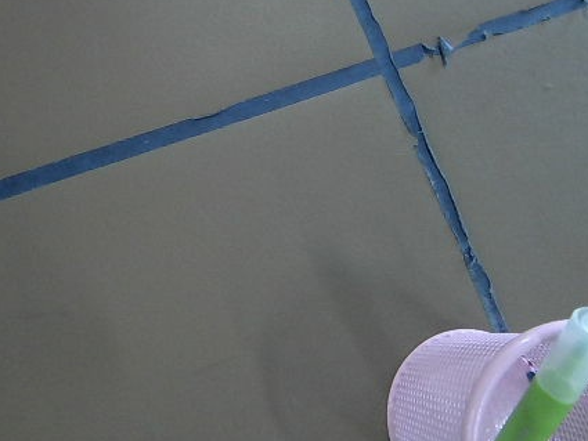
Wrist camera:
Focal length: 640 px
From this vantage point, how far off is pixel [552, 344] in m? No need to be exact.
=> 0.24 m.
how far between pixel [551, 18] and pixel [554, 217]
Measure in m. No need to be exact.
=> 0.12 m.
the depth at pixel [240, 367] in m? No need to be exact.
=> 0.31 m.
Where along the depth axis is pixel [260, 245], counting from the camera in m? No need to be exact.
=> 0.32 m.
